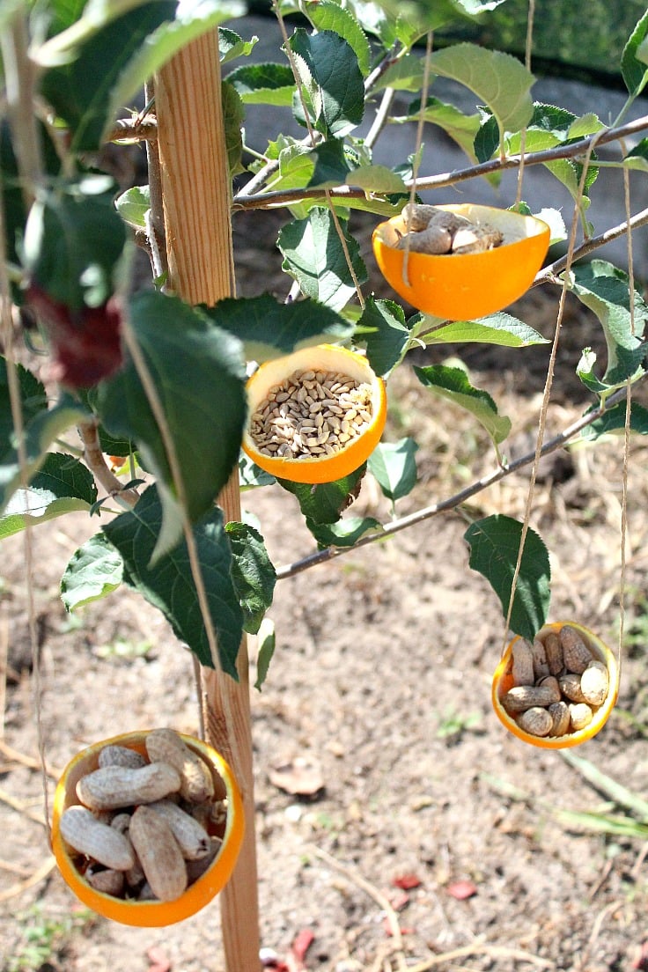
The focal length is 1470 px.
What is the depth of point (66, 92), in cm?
50.7
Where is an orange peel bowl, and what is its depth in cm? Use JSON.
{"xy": [197, 887], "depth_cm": 62.7}
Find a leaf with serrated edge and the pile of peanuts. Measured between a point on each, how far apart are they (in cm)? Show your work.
Leaf with serrated edge: at (179, 578), depth ≈ 57.0 cm
Pile of peanuts: at (144, 821), depth ≈ 64.1 cm
Gap across the image ≈ 11.3 cm
Depth gap = 64.1 − 57.0 = 7.1 cm
Total distance = √(gap across the image² + depth gap²) = √(11.3² + 7.1²) = 13.3 cm
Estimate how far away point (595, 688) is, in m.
0.766
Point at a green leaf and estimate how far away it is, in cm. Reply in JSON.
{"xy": [185, 402], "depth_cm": 48.6}
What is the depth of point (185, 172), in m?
0.605
